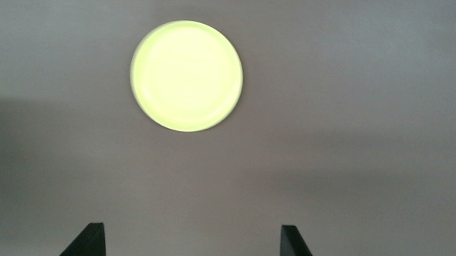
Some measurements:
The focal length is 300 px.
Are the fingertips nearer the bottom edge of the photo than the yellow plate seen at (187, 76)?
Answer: yes
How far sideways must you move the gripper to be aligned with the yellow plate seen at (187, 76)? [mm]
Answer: left by 35 millimeters
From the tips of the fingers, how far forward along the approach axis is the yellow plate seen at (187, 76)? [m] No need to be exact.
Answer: roughly 0.37 meters
